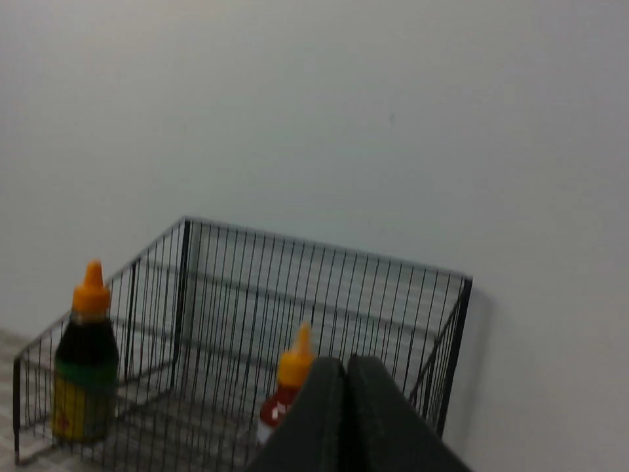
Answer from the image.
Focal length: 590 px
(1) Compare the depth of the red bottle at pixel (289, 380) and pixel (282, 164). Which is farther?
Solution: Pixel (282, 164)
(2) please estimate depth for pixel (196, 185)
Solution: 70.1cm
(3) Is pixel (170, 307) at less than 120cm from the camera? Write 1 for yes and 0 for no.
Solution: 1
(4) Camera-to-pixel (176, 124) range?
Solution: 69.8cm
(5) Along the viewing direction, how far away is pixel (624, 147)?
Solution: 51.0cm
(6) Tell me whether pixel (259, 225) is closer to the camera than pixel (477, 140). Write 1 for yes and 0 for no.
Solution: 0
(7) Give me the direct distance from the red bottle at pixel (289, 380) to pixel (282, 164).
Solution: 25.9cm
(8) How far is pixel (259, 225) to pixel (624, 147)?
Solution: 37.5cm
